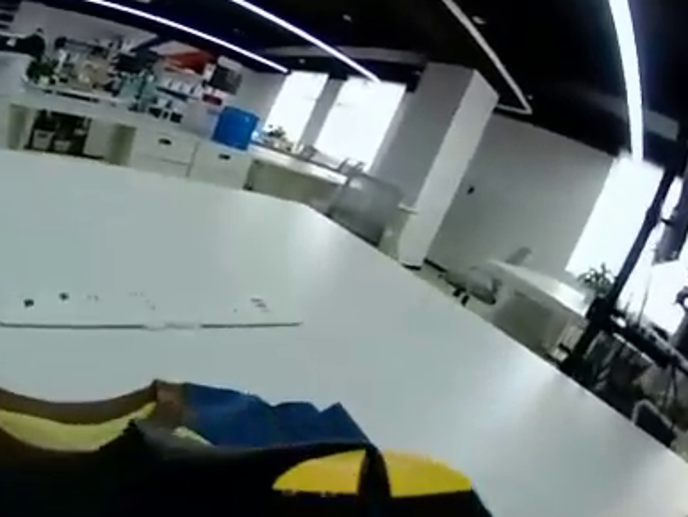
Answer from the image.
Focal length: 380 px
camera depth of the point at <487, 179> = 194 inches.
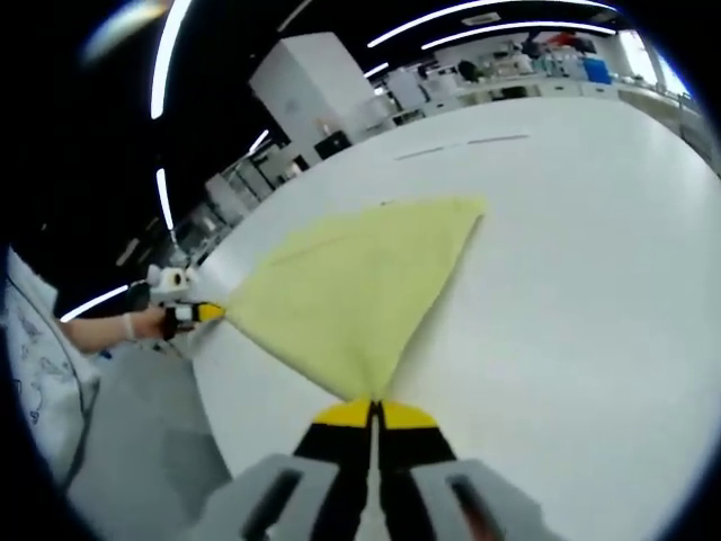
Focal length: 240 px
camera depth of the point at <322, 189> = 25 inches.
